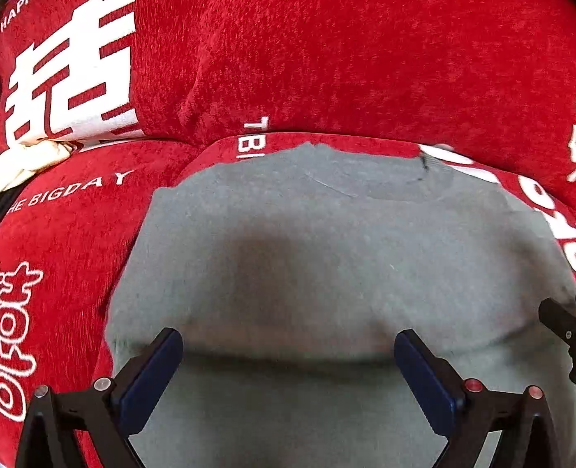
<question>What's the distance to pixel (500, 294) from the camera position?
[1] 42.5 cm
[2] 24.7 cm
[3] 14.4 cm
[4] 72.9 cm</question>
<answer>[3] 14.4 cm</answer>
<question>Depth reading at pixel (262, 388)?
[1] 11.4 cm
[2] 23.1 cm</question>
<answer>[1] 11.4 cm</answer>
<question>Straight-line distance, pixel (284, 184) to pixel (262, 388)?
[1] 16.3 cm
[2] 28.3 cm</question>
<answer>[1] 16.3 cm</answer>
<question>Quick sanity check: pixel (271, 286) more than 7 cm out from the camera?
[1] Yes
[2] No</question>
<answer>[1] Yes</answer>
<question>need distance pixel (444, 111) to pixel (352, 467)
[1] 33.9 cm
[2] 64.5 cm</question>
<answer>[1] 33.9 cm</answer>
